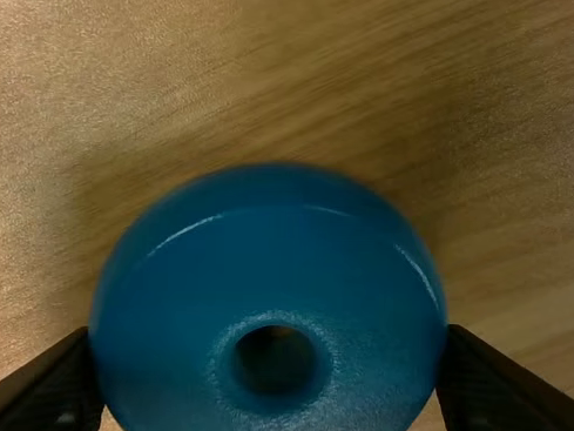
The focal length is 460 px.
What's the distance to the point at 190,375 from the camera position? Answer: About 82 millimetres
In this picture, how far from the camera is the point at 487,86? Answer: About 88 millimetres
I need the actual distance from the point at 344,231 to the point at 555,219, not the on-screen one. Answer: About 54 millimetres
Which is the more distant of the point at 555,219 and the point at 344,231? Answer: The point at 555,219
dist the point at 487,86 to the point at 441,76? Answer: About 9 millimetres
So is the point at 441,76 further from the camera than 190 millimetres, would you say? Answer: Nope
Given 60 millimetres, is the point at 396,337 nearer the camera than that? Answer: Nope
